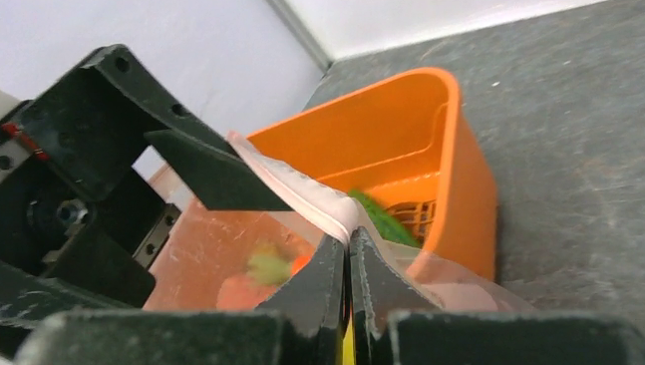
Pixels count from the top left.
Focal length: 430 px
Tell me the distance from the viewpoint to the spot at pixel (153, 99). 0.215 meters
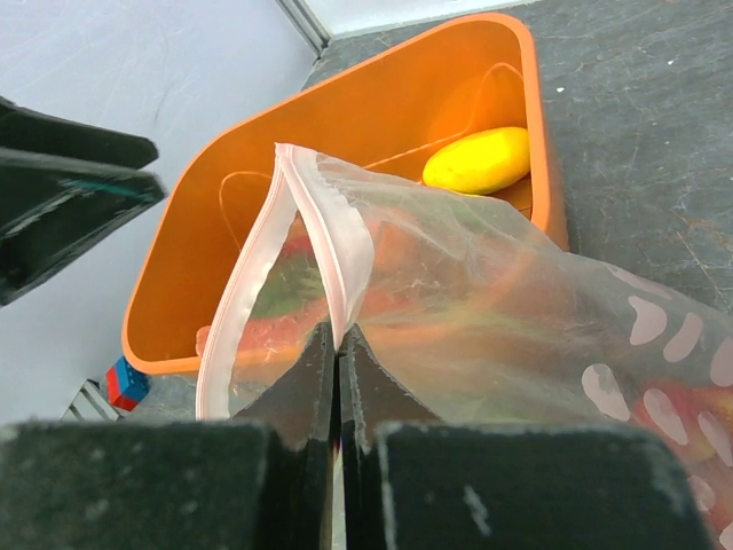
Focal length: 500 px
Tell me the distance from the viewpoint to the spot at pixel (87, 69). 0.668 meters
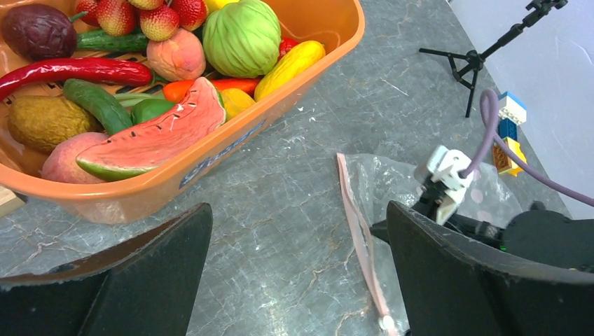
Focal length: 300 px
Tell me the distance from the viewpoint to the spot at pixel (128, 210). 0.252 meters
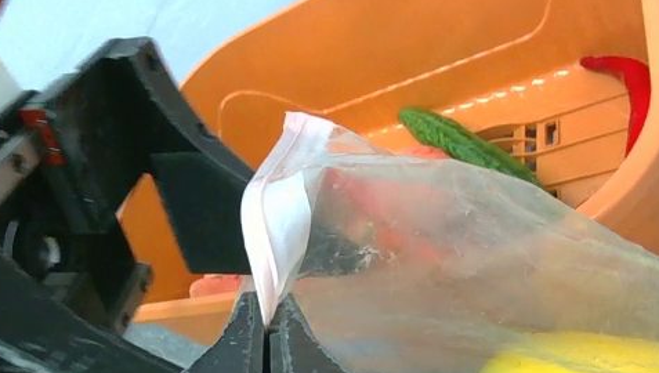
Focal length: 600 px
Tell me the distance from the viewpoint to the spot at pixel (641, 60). 0.422 meters
